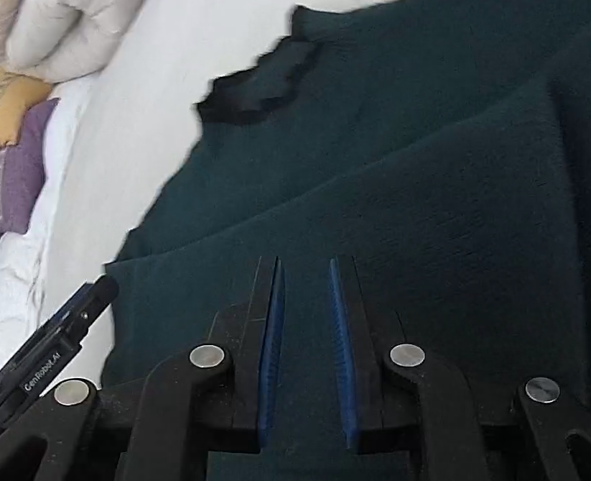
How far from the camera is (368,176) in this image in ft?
0.581

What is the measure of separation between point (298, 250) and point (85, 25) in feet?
3.656

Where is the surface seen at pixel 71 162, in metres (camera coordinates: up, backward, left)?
(0.177, -1.027, 0.573)

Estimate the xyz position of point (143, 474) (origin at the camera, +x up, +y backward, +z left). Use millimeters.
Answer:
(-34, -56, 21)

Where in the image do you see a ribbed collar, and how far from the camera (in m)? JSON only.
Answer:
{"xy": [266, 84], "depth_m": 0.280}

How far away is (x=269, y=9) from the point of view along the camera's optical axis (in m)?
0.347

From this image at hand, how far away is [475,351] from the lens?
0.126 m

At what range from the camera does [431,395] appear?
0.071 m

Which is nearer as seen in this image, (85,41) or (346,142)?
(346,142)

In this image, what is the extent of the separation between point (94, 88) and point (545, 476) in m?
1.262

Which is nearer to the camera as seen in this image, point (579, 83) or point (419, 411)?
point (419, 411)

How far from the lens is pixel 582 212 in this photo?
109 mm

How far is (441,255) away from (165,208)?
277mm

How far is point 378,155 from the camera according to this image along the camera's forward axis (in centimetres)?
18.6

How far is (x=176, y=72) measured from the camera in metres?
0.505

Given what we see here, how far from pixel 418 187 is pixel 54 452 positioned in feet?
0.454

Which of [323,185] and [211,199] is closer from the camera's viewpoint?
[323,185]

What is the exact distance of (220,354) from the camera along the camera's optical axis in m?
0.084
